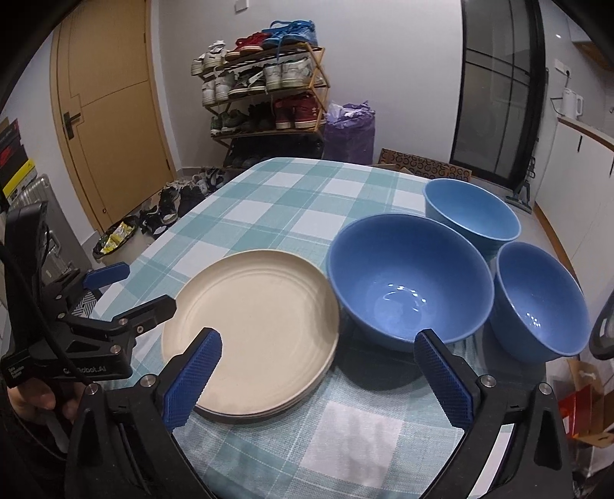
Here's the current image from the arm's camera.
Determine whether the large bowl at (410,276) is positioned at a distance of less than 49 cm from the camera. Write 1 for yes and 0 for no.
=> 1
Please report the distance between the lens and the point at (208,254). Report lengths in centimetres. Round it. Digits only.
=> 36
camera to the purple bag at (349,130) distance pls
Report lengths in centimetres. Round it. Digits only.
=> 81
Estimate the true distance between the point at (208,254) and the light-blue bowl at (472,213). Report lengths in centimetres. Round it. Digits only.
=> 46
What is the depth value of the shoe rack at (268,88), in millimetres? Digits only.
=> 815
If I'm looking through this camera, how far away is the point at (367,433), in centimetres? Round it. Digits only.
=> 17
